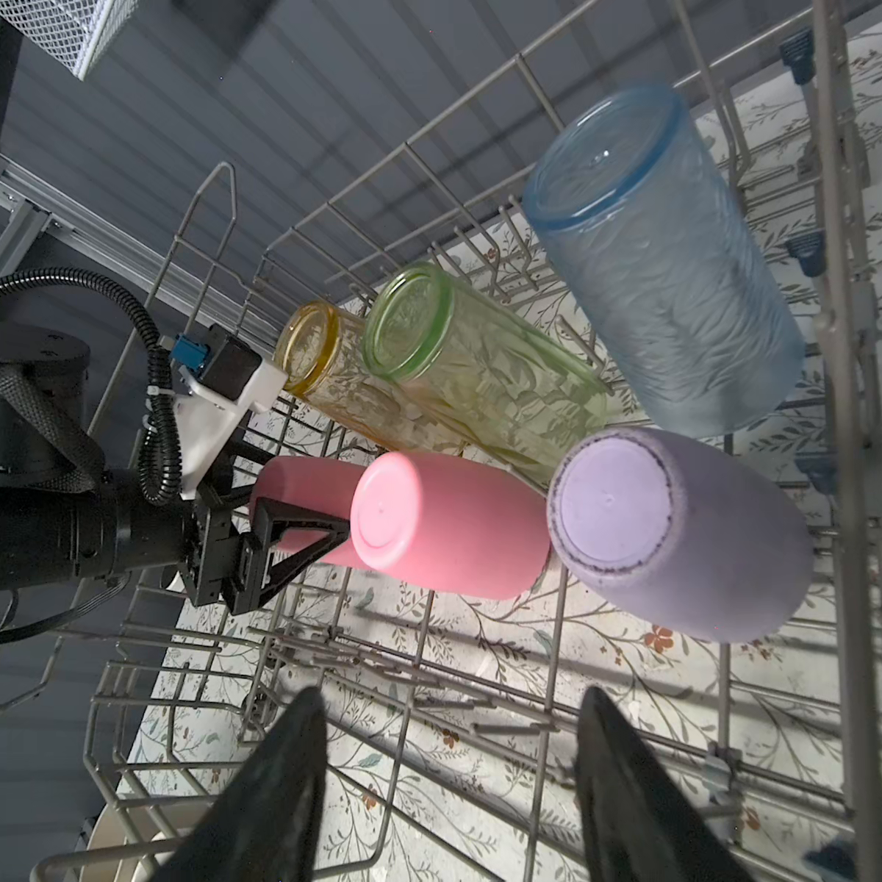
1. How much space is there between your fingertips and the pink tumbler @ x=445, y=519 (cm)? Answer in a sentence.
The fingertips are 15.7 cm from the pink tumbler @ x=445, y=519.
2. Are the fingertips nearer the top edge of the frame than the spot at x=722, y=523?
No.
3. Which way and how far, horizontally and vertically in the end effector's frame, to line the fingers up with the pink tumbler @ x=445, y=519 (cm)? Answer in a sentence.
The alignment correction needed for the pink tumbler @ x=445, y=519 in gripper coordinates is 0.1 cm to the left and 6.4 cm down.
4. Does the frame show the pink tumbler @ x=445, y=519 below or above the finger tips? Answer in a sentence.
The pink tumbler @ x=445, y=519 appears above the finger tips in the frame.
